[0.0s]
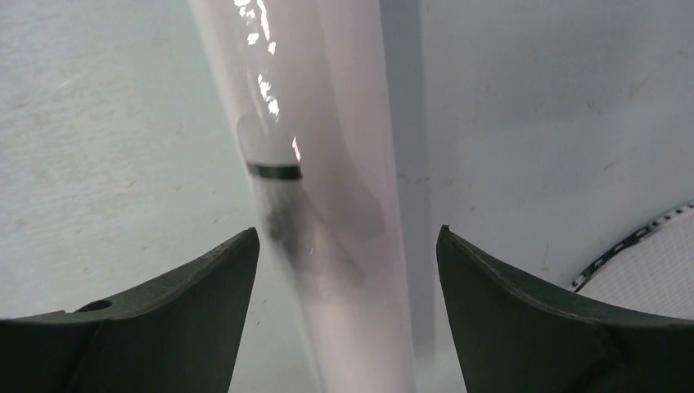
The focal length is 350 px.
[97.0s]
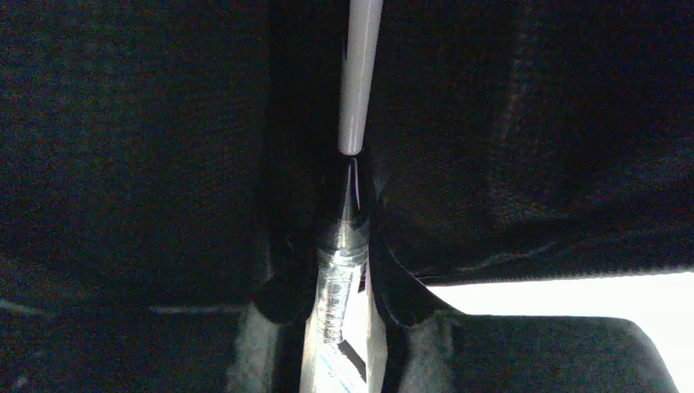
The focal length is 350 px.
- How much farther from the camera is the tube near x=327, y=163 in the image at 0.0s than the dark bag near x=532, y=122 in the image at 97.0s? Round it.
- 0.09 m.
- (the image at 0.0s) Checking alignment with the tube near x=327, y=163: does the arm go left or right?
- Left.
